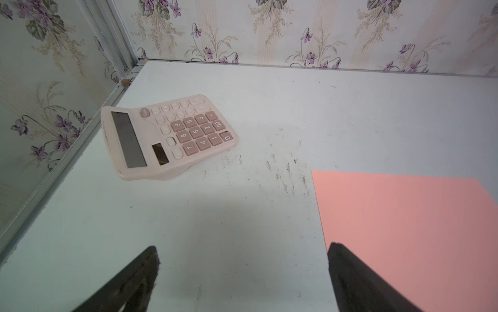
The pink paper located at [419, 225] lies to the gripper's right.
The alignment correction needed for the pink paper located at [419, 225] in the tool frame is 7.4 in right and 2.5 in down.
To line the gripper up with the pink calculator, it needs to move 4.3 in left.
